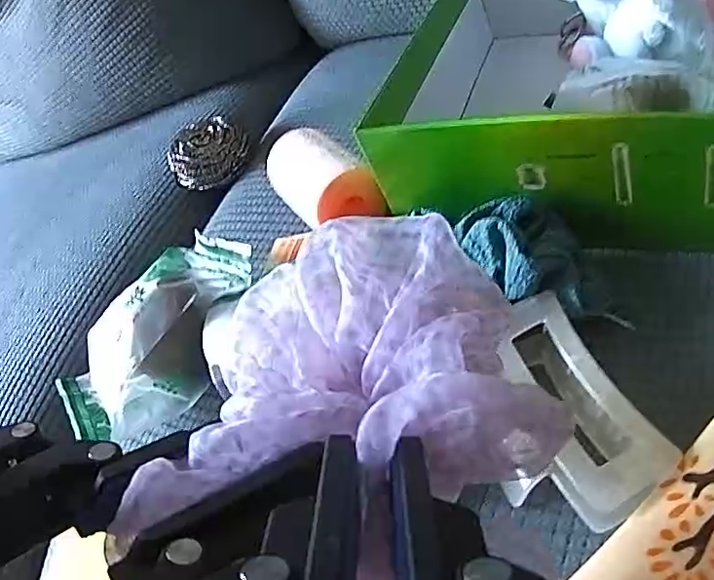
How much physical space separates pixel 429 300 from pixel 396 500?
0.144 feet

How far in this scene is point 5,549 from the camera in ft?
0.359

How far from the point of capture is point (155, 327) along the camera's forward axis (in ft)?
0.838

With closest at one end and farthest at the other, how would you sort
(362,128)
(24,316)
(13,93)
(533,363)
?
(533,363)
(362,128)
(24,316)
(13,93)

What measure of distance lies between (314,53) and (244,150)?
16.5 centimetres

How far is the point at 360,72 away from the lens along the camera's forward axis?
1.425ft

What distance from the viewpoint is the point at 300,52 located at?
522mm

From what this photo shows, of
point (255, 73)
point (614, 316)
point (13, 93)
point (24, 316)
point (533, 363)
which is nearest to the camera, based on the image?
point (533, 363)

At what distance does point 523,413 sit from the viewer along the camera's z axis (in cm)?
10.7

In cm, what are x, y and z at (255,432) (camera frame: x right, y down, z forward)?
(-2.3, 3.2, 13.0)

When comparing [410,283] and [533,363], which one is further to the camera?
[533,363]

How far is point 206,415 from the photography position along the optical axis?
0.268 m

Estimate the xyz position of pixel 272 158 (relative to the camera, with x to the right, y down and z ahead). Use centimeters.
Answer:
(-4.7, -7.3, 32.6)

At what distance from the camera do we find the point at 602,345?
20.8 centimetres

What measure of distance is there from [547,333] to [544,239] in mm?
44

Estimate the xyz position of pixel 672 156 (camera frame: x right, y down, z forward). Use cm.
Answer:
(11.3, -4.9, 19.1)

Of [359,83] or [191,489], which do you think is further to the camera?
[359,83]

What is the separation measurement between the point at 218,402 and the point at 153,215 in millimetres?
204

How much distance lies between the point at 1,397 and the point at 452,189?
0.320 m

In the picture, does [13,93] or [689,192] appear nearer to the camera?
[689,192]

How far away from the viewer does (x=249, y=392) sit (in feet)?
0.442

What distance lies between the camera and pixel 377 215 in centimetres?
28.9

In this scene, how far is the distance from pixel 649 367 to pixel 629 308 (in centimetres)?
2.9
